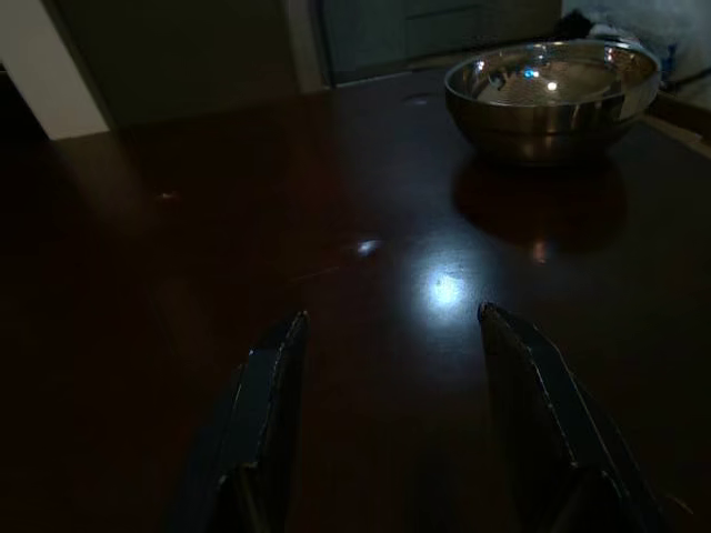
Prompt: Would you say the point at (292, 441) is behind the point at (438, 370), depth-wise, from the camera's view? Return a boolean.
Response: False

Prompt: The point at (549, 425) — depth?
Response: ~7.3 centimeters

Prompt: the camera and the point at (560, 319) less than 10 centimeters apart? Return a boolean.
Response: False

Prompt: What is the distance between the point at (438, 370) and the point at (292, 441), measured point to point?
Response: ~16.3 centimeters

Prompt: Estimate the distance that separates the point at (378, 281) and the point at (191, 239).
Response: ~17.7 centimeters

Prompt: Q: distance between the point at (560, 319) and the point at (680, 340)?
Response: ~5.7 centimeters

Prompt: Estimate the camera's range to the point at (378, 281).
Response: ~30.2 centimeters

